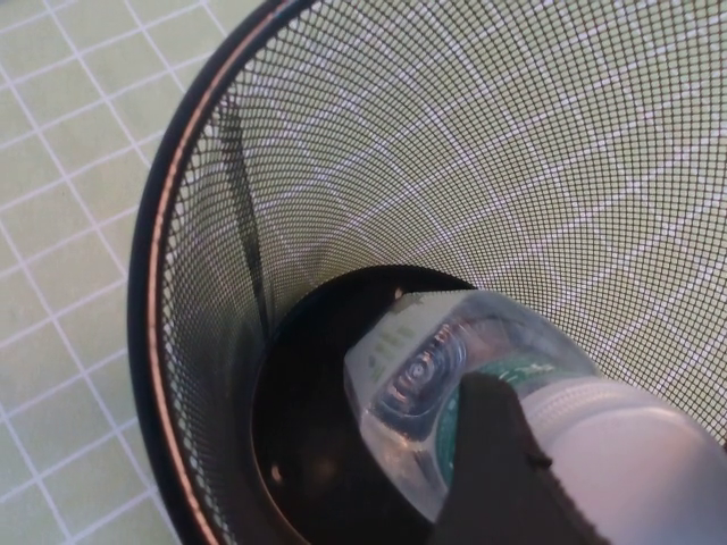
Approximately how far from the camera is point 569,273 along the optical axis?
1.534ft

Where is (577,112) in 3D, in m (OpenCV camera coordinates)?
(0.162, -0.125, 0.511)

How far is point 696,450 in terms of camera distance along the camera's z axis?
111mm

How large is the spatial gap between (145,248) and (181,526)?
58 mm

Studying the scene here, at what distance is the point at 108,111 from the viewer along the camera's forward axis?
18.48 inches

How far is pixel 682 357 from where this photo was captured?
45.6cm

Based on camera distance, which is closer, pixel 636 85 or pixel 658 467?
pixel 658 467

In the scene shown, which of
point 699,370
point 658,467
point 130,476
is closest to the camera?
point 658,467

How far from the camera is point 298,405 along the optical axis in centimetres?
40.8

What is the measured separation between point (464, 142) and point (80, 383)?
0.987ft

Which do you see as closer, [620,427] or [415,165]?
[620,427]

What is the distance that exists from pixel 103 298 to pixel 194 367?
0.275 metres

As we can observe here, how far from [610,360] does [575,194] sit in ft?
0.393

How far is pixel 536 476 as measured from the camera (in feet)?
0.253

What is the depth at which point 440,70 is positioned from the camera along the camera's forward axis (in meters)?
0.511

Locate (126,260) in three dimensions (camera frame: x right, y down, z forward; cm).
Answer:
(-14.7, -1.4, 43.6)

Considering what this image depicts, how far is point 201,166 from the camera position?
0.167 m

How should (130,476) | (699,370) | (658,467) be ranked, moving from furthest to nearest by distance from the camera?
(699,370)
(130,476)
(658,467)

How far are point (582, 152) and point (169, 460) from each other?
1.414 feet

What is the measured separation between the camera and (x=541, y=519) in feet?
0.219

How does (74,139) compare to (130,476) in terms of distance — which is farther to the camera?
(74,139)

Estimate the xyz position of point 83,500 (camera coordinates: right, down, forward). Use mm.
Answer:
(-154, 122, 387)
